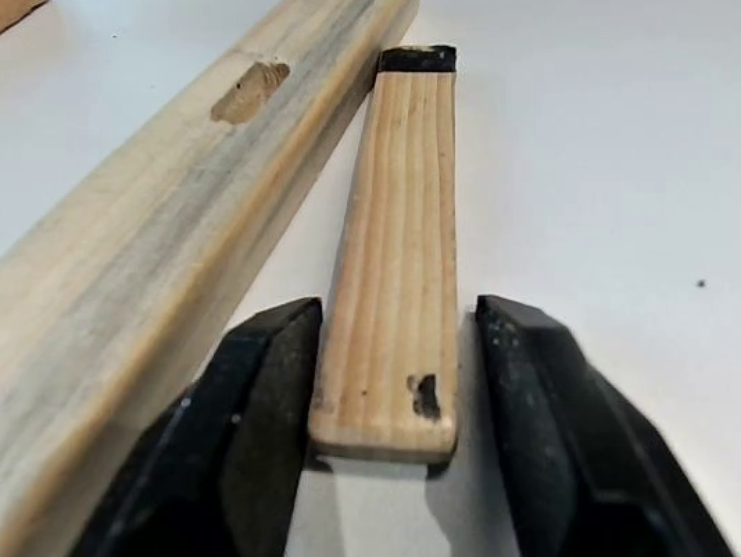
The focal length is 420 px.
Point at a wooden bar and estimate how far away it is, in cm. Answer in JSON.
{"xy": [106, 307], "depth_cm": 7.8}
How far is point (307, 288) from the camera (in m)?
0.110
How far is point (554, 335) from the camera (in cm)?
7.2
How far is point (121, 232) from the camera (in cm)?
8.9
